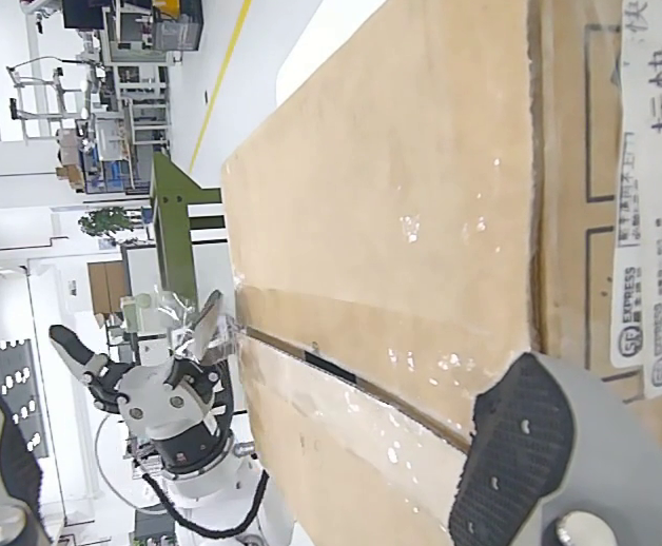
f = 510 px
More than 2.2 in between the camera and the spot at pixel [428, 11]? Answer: yes
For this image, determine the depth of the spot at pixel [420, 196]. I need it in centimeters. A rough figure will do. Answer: It's about 14 cm away.
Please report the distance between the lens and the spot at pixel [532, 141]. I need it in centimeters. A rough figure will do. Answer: Roughly 10 cm.
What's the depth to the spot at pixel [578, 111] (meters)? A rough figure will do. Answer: Approximately 0.10 m.
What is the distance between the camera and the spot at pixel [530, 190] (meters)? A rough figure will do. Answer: About 0.11 m.
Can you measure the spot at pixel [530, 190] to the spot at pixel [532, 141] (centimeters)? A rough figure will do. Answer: Approximately 1 cm.
